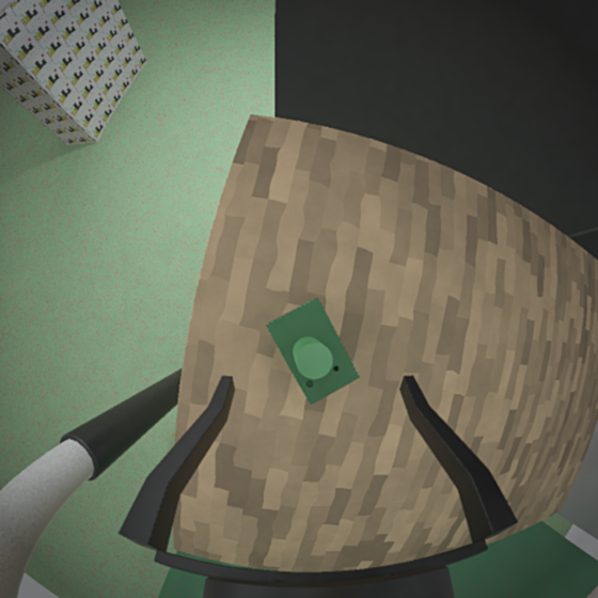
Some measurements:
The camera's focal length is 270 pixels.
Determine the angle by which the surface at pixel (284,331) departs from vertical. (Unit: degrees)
90
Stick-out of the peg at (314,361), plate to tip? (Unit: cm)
5.5
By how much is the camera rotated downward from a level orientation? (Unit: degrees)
85
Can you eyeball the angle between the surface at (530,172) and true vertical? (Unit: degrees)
0
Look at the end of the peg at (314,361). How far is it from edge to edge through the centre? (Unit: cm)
3.0
